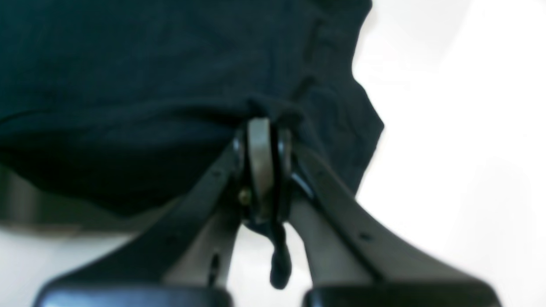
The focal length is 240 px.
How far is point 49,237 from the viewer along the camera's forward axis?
16.2cm

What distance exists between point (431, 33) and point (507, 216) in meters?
0.188

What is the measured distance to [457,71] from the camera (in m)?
0.240

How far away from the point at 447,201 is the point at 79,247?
29.0 cm

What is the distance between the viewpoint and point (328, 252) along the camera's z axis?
0.222 feet

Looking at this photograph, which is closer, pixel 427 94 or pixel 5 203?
pixel 5 203

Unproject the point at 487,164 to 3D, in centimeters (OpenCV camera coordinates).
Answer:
(19.8, 1.0, 22.2)

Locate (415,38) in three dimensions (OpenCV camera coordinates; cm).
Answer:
(14.4, -11.5, 24.3)

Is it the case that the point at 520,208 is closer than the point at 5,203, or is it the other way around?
the point at 5,203

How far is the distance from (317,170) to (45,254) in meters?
0.205

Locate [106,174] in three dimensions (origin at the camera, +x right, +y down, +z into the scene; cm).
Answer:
(-10.7, 1.4, 15.3)

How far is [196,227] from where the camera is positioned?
0.196ft

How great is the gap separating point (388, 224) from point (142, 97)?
215 millimetres

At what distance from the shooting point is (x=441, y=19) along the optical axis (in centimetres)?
25.1

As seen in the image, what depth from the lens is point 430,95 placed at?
23.1cm

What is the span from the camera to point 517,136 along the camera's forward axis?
23.1 cm

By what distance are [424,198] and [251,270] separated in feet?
0.516

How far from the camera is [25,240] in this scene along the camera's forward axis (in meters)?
0.166

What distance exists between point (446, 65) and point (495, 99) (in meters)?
0.059

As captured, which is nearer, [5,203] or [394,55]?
[5,203]

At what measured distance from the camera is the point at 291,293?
17.9 centimetres
